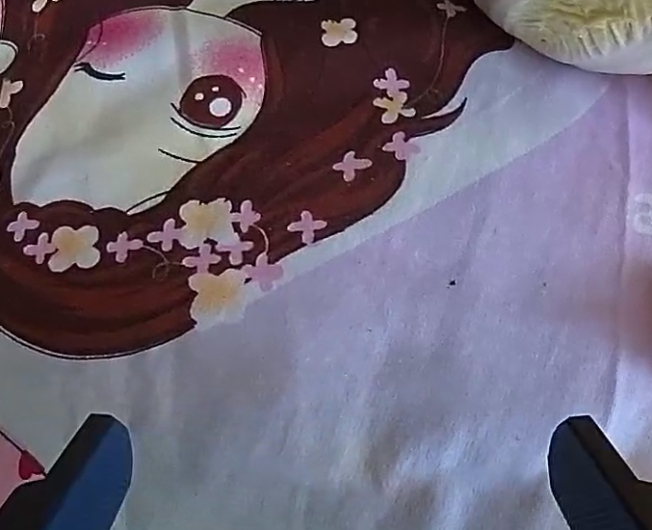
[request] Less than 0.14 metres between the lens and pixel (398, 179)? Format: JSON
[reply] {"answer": false}
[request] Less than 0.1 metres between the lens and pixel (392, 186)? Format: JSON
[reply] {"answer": false}
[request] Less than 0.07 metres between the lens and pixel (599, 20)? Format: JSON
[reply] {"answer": false}
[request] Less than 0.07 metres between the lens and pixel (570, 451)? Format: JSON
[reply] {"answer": false}
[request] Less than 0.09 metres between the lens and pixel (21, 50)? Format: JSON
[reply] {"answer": false}
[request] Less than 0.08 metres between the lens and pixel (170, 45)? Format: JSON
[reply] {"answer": false}
